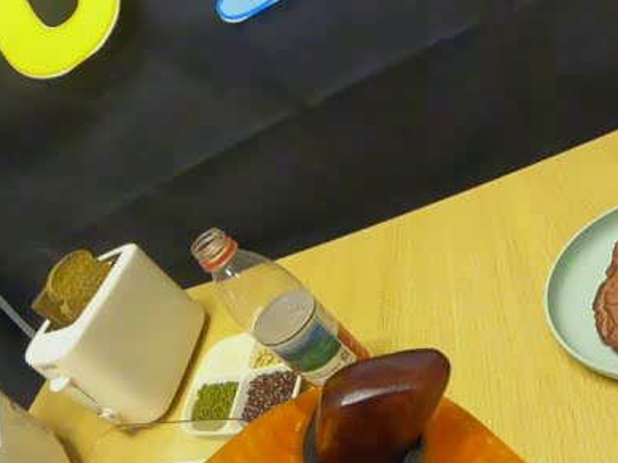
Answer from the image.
Estimate, in the real 3D scene, the distance from the spot at pixel (384, 244) to the spot at pixel (206, 298). Spell it out.
Answer: twenty-nine centimetres
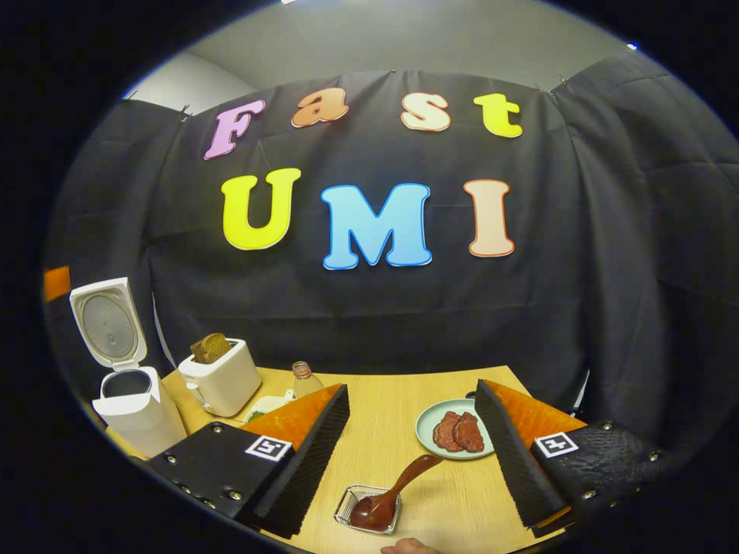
Estimate, in the real 3D scene, the distance from the white toaster near (222, 380) to the pale green plate near (428, 431). Spell it out.
Answer: forty-six centimetres
